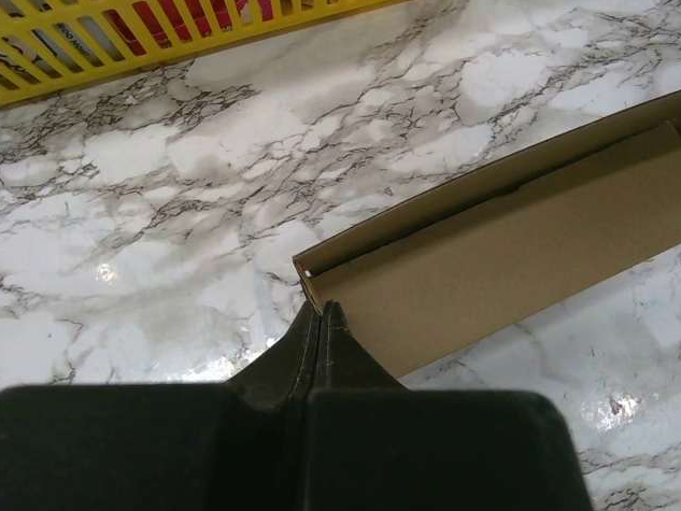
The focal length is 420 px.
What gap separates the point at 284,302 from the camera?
0.843ft

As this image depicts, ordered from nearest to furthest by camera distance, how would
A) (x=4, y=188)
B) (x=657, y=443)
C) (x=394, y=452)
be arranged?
(x=394, y=452), (x=657, y=443), (x=4, y=188)

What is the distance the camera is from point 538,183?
17.7cm

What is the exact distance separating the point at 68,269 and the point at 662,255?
14.74 inches

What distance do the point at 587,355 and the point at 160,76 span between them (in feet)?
1.112

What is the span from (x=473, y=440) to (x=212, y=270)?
0.250 m

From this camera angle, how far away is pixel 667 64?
29.9 centimetres

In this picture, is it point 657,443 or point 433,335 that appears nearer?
point 433,335

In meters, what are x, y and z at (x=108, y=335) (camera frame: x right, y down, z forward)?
(-0.141, 0.048, 0.254)

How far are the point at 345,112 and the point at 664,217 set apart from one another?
0.197m

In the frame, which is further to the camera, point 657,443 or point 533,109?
point 533,109

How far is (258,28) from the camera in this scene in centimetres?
29.4

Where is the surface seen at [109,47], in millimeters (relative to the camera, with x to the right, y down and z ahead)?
(-150, -134, 272)

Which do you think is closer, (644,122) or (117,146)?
(644,122)

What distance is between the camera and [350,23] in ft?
1.030

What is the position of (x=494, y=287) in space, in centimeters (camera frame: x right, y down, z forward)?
(6.0, 1.3, 16.4)

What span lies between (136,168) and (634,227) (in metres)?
0.286

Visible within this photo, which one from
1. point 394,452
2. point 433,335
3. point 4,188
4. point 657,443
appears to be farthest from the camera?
point 4,188

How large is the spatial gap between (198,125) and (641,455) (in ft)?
1.113

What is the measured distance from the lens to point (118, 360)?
249mm

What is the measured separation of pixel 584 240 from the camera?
169 millimetres

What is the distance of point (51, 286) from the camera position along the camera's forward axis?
26.3 cm

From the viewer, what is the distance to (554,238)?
0.556 ft
